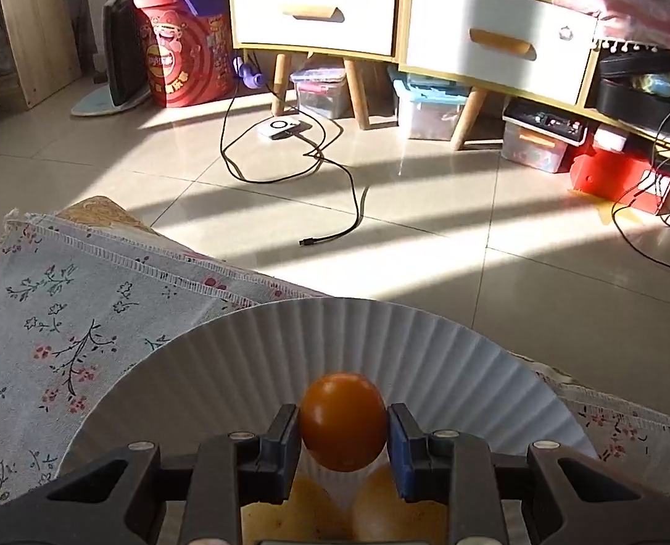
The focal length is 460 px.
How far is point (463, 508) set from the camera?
0.065m

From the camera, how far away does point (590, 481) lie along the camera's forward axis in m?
0.070

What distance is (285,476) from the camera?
0.097 meters

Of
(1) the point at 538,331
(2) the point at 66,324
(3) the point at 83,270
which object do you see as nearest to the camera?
(2) the point at 66,324

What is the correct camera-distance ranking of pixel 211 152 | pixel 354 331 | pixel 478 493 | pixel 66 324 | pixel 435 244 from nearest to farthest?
pixel 478 493, pixel 354 331, pixel 66 324, pixel 435 244, pixel 211 152

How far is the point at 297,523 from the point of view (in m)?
0.131

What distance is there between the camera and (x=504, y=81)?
0.827 metres

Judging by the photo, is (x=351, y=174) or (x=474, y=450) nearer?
(x=474, y=450)

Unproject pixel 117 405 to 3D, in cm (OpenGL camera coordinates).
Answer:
(-8.6, -5.1, -16.2)

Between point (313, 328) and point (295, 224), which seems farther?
point (295, 224)

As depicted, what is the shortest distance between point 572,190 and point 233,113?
83.9 cm

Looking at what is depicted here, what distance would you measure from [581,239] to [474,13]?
482mm

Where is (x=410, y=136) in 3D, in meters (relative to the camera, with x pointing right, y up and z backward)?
(0.175, 0.321, -1.035)

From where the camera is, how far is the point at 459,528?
5.9 centimetres

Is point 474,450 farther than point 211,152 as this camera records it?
No

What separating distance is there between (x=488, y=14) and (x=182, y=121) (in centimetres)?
78.0

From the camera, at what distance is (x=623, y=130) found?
797 millimetres

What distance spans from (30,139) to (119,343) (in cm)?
129.8

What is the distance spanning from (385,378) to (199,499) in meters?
0.128

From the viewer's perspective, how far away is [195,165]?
37.58 inches

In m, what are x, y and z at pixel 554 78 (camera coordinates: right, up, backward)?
(0.430, 0.393, -0.781)

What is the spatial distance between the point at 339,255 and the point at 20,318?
561mm

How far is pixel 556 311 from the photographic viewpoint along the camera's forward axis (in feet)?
2.212
